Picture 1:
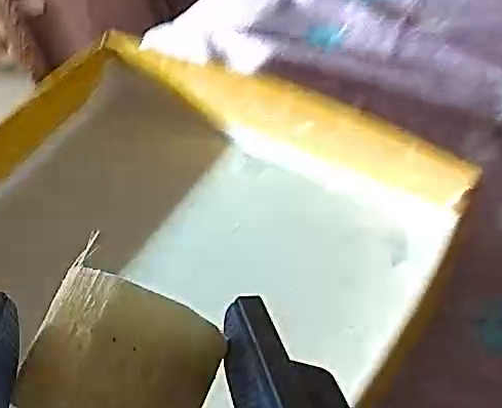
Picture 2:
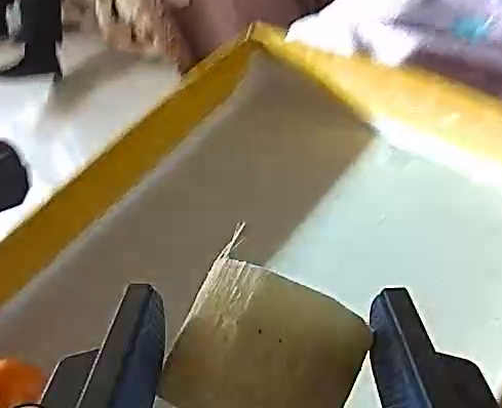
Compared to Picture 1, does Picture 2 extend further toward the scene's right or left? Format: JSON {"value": "left"}
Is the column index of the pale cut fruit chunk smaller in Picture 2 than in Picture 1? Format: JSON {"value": "no"}
